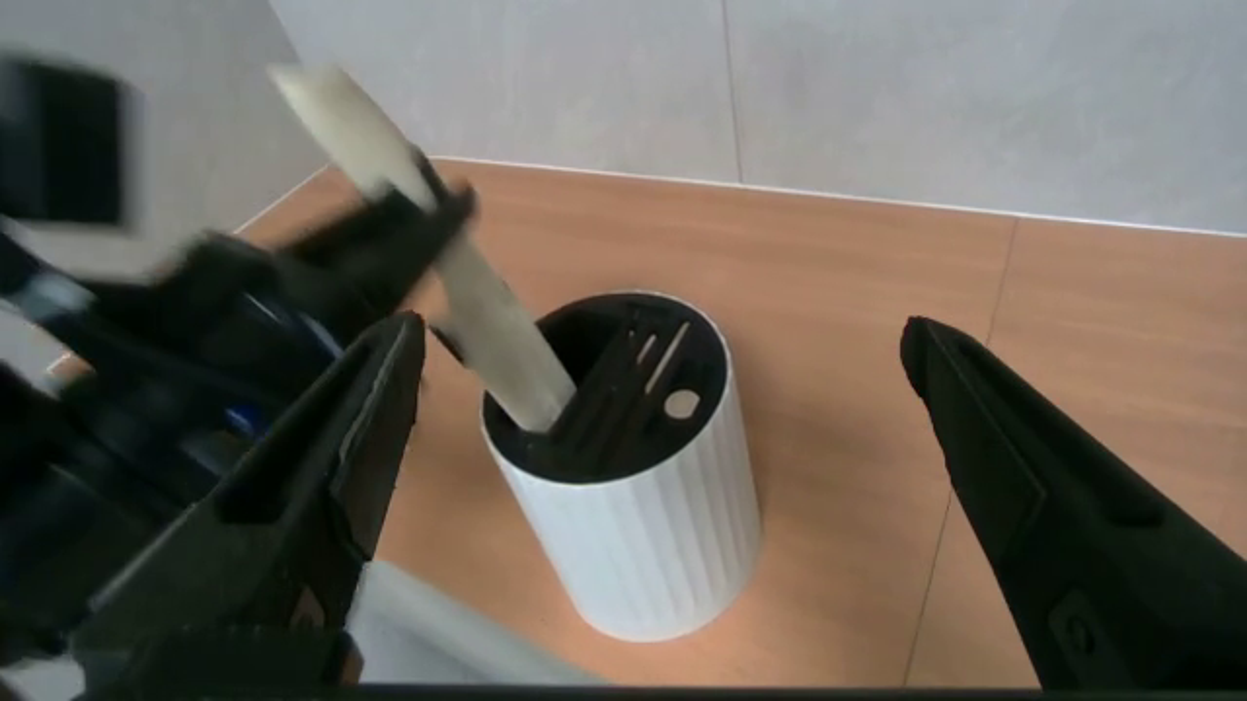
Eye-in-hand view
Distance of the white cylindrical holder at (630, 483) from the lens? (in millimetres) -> Approx. 327 millimetres
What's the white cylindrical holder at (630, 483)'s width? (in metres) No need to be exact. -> Approx. 0.14 metres
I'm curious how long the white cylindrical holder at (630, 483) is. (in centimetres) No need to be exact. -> Approx. 24 centimetres
